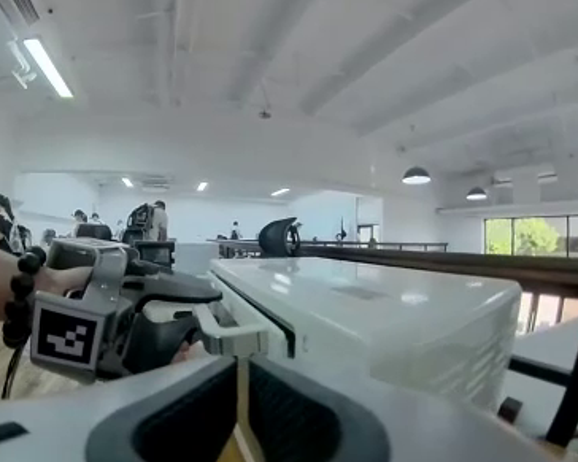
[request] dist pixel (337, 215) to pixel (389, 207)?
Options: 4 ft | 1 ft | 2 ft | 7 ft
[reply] 4 ft
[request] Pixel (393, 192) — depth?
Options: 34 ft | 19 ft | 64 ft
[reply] 19 ft
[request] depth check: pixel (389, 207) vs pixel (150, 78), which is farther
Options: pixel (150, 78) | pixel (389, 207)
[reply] pixel (389, 207)
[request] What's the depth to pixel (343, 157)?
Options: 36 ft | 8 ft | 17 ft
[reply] 17 ft
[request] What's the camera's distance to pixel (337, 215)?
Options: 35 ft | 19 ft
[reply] 19 ft
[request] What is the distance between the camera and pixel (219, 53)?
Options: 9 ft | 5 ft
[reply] 9 ft
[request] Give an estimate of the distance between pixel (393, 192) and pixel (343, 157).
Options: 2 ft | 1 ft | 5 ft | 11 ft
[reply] 5 ft
